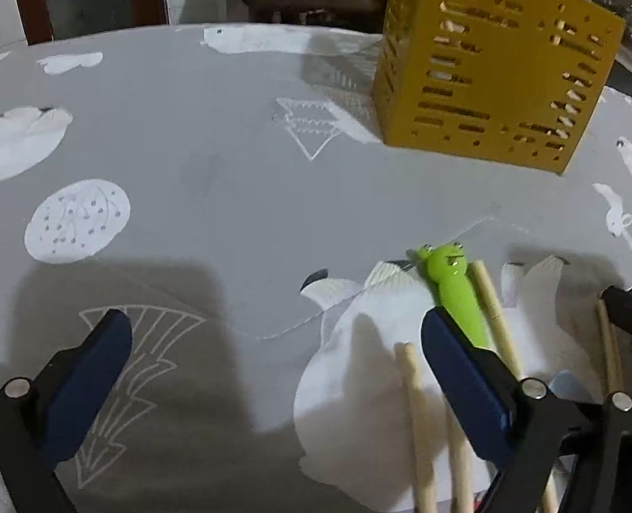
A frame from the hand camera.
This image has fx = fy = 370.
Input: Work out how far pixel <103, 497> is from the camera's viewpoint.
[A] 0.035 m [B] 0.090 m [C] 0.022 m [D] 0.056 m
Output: B
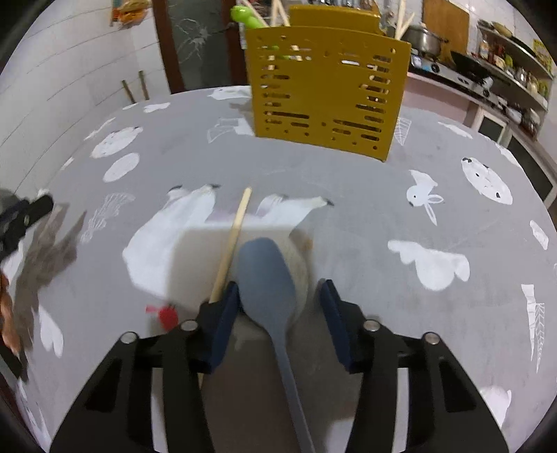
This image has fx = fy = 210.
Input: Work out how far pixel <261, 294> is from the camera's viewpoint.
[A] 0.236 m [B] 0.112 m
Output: B
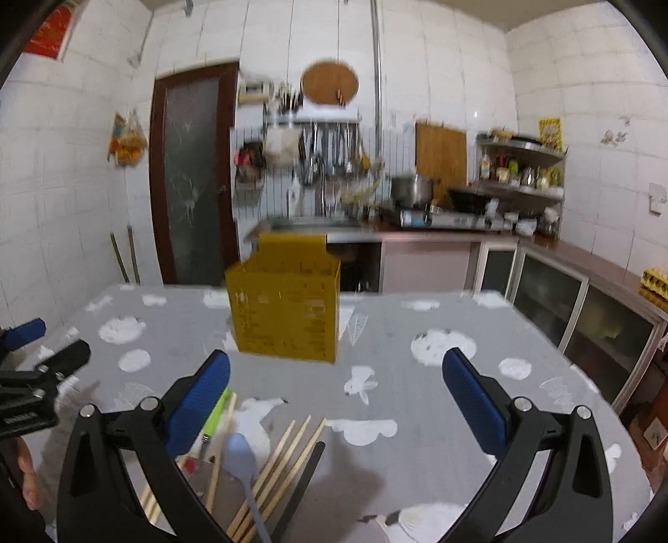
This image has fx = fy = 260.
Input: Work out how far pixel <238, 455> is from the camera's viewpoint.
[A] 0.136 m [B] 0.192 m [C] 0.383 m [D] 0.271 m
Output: B
